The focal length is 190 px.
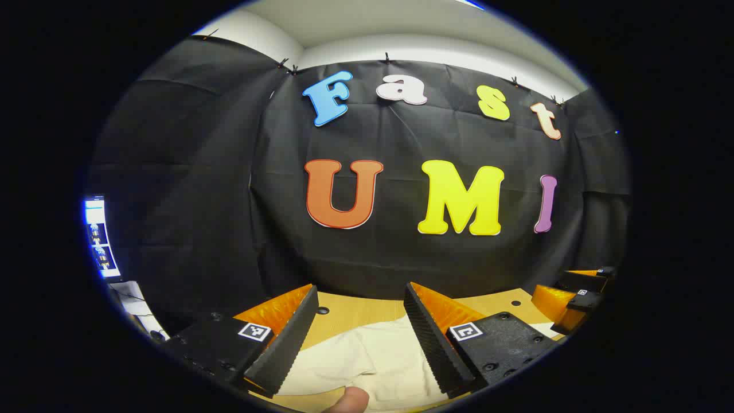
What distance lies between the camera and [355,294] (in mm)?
675

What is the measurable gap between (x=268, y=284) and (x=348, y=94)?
1.055m

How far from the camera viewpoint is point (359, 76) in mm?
656

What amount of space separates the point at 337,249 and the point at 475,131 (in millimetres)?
774

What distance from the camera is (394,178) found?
0.649 m

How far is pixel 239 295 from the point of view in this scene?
24.02 inches

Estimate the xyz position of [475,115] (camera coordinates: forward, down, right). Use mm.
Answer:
(586, -469, 470)

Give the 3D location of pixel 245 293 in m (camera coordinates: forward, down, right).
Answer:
(0.634, 0.436, -0.558)

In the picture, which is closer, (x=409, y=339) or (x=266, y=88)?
(x=409, y=339)

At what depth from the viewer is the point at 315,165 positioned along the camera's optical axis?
681 mm

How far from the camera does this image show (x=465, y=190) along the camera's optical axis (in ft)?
1.950

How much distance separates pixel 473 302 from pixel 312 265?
0.697 m

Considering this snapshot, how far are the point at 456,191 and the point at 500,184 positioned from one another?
0.210 meters

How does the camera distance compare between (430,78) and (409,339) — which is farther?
(430,78)

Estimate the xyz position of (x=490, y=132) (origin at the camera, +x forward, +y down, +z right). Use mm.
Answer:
(578, -373, 523)

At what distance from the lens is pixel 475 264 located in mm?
605

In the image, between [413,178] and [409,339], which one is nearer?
[409,339]

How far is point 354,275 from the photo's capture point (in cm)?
66.8

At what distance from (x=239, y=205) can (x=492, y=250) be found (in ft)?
3.440

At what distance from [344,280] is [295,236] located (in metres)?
0.278

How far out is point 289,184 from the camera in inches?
26.75
